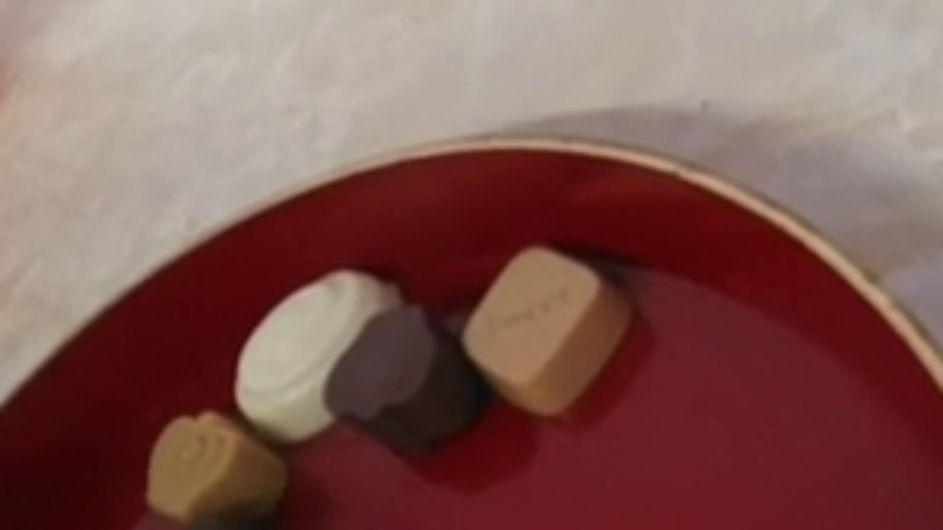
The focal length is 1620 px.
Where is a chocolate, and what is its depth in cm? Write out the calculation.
Location: (547, 325)
Endpoints: (495, 393), (593, 268)
Size in pixels = sqrt((593 - 495)^2 + (393 - 268)^2) = 159 px
Actual size: about 2.7 cm
Distance from the camera = focal length * actual size / size in pixels = 1620 * 2.7 / 159 = 27.5 cm
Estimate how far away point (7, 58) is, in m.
0.51
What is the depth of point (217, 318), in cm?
33.8
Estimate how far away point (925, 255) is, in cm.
24.8
